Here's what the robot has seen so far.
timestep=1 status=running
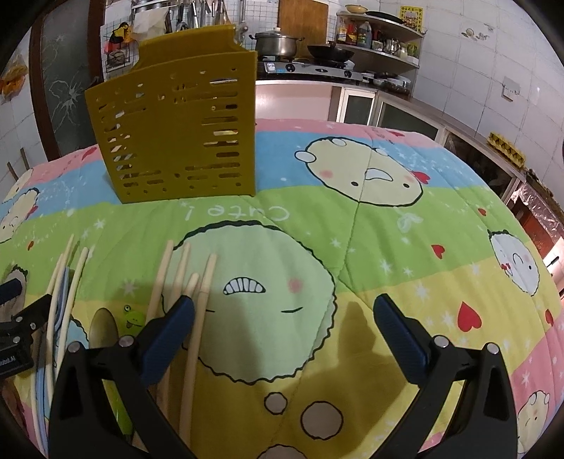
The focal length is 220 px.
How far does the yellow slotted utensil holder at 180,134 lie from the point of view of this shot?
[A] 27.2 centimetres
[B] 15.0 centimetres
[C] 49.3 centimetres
B
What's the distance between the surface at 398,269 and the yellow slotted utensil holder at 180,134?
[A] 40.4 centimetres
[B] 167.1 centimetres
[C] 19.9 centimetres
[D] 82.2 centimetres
C
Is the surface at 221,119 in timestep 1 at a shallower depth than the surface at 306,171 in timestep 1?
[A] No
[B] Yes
B
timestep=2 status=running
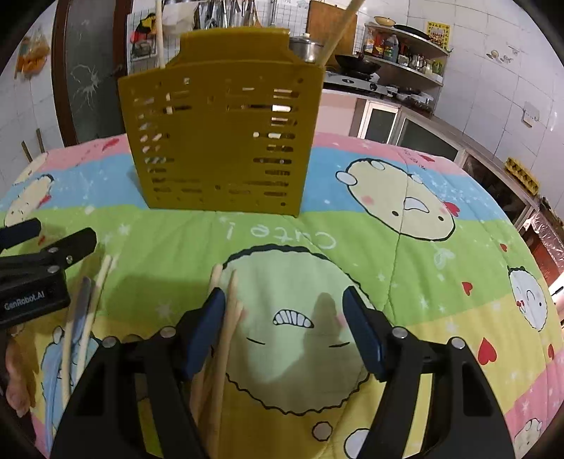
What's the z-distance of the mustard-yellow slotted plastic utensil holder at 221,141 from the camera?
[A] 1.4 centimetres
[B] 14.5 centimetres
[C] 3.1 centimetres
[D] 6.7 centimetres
B
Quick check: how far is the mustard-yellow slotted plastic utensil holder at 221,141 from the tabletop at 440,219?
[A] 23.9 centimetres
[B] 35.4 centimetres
A
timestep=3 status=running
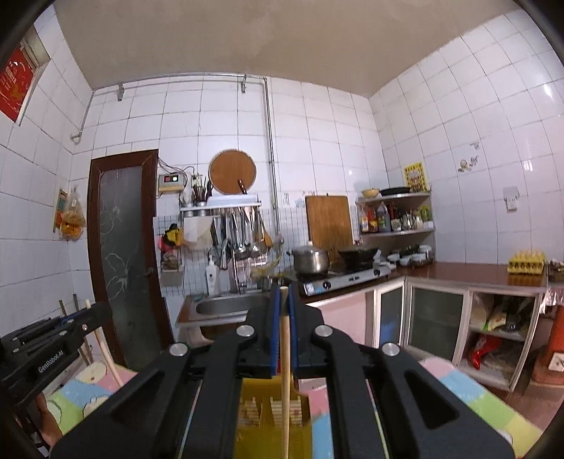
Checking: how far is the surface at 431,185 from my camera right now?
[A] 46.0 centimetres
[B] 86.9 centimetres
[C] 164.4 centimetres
C
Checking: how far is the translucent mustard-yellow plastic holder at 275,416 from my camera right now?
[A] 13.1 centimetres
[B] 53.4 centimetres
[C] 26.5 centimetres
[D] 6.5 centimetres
C
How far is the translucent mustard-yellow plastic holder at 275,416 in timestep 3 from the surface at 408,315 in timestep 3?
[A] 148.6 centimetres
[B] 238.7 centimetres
A
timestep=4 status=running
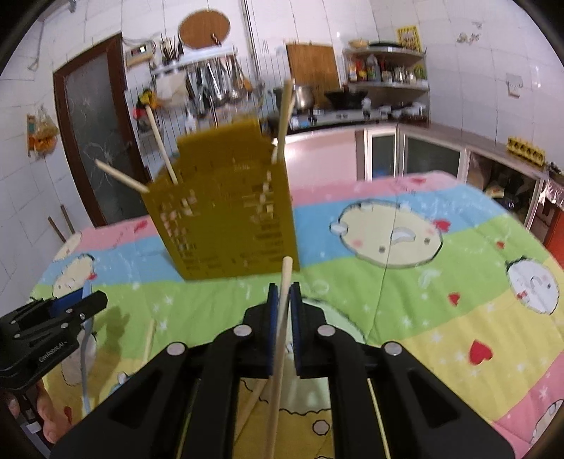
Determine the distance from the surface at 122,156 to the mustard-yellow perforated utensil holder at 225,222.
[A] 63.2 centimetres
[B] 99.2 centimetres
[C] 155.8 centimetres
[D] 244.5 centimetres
C
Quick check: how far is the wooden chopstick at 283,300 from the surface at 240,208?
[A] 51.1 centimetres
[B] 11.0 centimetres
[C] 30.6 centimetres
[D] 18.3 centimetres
B
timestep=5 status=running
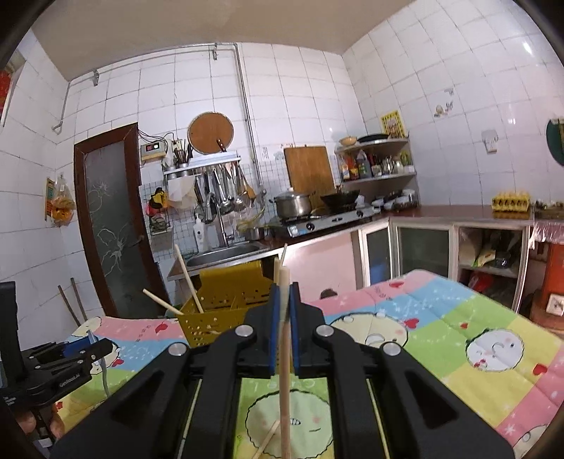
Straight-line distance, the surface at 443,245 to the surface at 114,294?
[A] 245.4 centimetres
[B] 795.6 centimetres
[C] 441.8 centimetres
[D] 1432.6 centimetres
A
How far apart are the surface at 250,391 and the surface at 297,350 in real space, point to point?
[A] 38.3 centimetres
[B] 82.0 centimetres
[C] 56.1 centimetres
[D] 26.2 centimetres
D
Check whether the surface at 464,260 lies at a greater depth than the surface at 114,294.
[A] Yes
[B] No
B
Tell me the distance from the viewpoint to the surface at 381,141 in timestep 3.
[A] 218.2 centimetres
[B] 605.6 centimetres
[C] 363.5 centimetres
A
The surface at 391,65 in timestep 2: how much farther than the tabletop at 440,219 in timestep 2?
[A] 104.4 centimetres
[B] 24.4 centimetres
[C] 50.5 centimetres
A
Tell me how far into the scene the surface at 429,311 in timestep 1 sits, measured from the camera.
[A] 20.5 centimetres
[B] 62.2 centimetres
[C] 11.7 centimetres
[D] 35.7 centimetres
C
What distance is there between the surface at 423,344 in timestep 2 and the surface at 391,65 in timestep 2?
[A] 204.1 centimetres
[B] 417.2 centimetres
A
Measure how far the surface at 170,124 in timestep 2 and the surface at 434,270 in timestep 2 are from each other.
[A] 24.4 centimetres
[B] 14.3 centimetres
A
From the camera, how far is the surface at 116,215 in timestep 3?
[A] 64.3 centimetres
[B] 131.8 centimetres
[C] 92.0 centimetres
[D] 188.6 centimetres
B
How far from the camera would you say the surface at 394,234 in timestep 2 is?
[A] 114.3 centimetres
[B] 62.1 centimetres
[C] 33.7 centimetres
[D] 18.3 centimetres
D
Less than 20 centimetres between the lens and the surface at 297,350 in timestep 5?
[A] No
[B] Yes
B
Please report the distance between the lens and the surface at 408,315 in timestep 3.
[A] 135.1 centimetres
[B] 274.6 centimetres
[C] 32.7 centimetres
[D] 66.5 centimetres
A
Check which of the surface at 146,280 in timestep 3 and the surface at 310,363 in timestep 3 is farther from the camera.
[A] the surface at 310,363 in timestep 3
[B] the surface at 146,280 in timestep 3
B
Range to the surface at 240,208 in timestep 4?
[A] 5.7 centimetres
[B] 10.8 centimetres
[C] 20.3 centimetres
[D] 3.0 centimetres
C
